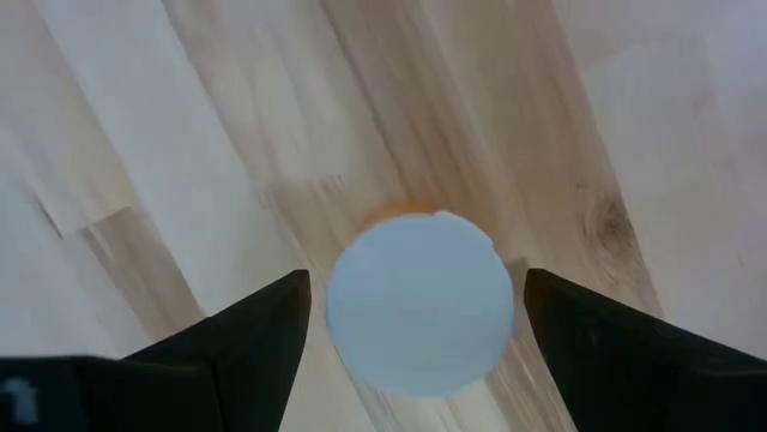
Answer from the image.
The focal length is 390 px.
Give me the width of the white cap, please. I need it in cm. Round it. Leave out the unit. 4
